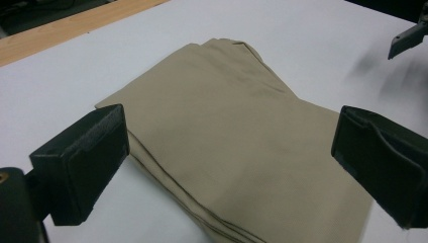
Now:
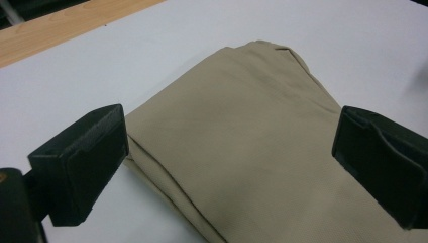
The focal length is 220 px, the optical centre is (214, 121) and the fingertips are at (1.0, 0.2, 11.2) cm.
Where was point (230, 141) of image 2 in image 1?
[192, 115]
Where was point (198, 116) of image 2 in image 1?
[165, 97]
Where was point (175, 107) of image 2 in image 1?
[145, 90]
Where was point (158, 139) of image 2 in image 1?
[131, 114]
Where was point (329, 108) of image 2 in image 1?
[278, 88]
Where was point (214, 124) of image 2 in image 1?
[178, 103]
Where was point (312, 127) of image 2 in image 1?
[262, 102]
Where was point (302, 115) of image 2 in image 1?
[253, 94]
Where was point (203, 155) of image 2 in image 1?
[168, 126]
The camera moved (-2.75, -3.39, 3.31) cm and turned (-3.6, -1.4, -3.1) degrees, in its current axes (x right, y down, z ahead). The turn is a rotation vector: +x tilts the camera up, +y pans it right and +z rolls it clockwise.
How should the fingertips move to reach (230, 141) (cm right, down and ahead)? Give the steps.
In image 1: (192, 115)
Lens distortion: small
Corrected for the turn = (192, 115) rotated by (3.6, 1.4, 3.1) degrees = (198, 100)
Parallax in y = 100 - 141 = -41 px
Pixels from centre = 100 - 121 = -21 px
Depth = (focal length × move down - pixels from centre × move ahead) / parallax = (220 × (-3.39) - (-21) × 3.31) / (-41) = (-745.8 - (-69.51)) / (-41) = -676.29 / (-41) = 16.5 cm
Right of the camera = (x - centre x) × depth / focal length = (230 - 214) × 16.5 / 220 = 1.2 cm
Down from the camera = (y - centre y) × depth / focal length = (141 - 121) × 16.5 / 220 = 1.5 cm
From the fingertips = (right, down, depth) - fingertips = (1.2, 1.5, 16.5) - (1.0, 0.2, 11.2) = (0.2, 1.3, 5.3) cm
Between the fingers? no
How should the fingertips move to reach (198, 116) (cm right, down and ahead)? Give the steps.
In image 1: (165, 97)
Lens distortion: small
Corrected for the turn = (165, 97) rotated by (3.6, 1.4, 3.1) degrees = (172, 81)
Parallax in y = 81 - 116 = -35 px
Pixels from centre = 81 - 121 = -40 px
Depth = (focal length × move down - pixels from centre × move ahead) / parallax = (220 × (-3.39) - (-40) × 3.31) / (-35) = (-745.8 - (-132.4)) / (-35) = -613.4 / (-35) = 17.5 cm
Right of the camera = (x - centre x) × depth / focal length = (198 - 214) × 17.5 / 220 = -1.3 cm
Down from the camera = (y - centre y) × depth / focal length = (116 - 121) × 17.5 / 220 = -0.4 cm
From the fingertips = (right, down, depth) - fingertips = (-1.3, -0.4, 17.5) - (1.0, 0.2, 11.2) = (-2.3, -0.6, 6.3) cm
Between the fingers? no
